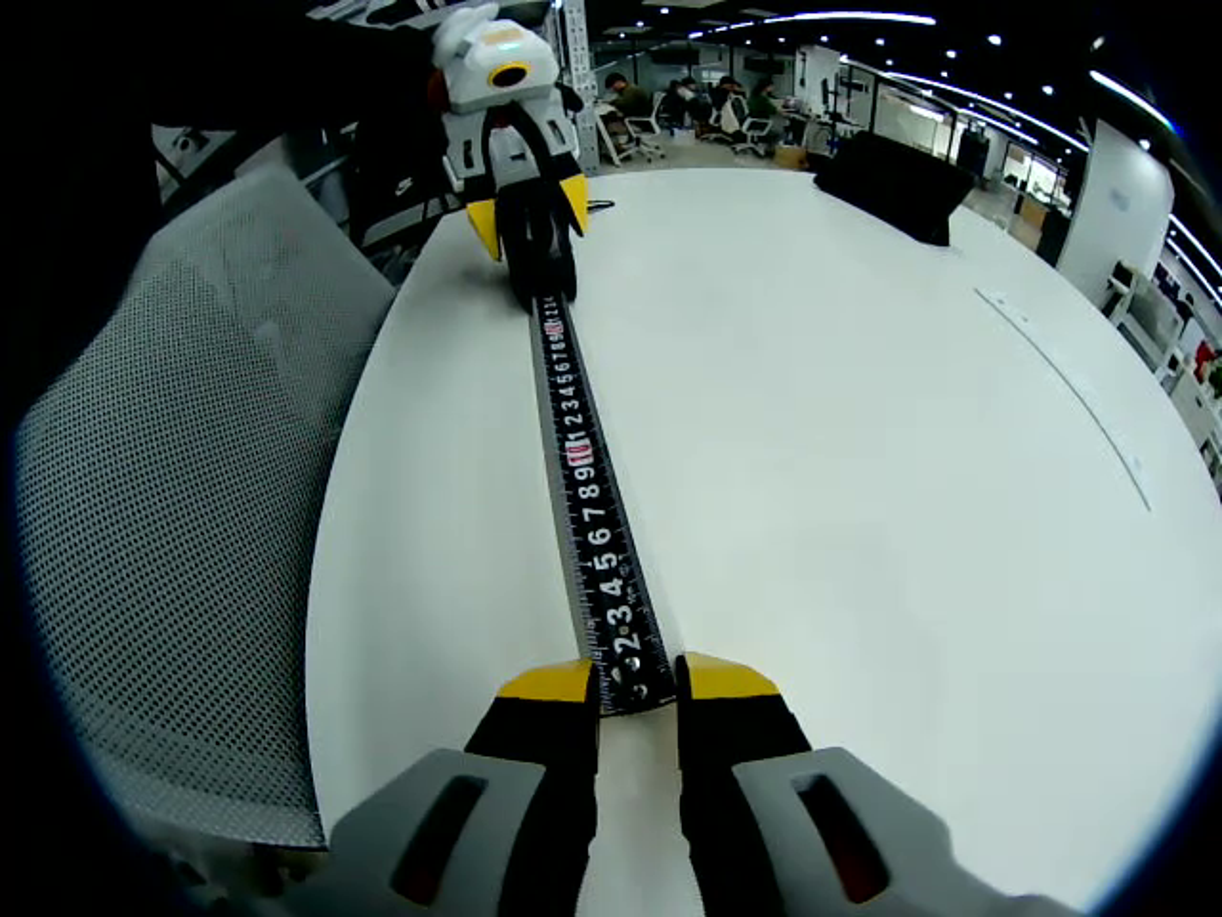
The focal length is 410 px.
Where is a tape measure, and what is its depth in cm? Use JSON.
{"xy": [608, 597], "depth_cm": 12.8}
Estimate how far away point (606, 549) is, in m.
0.139
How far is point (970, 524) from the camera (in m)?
0.142
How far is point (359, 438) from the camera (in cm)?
20.5
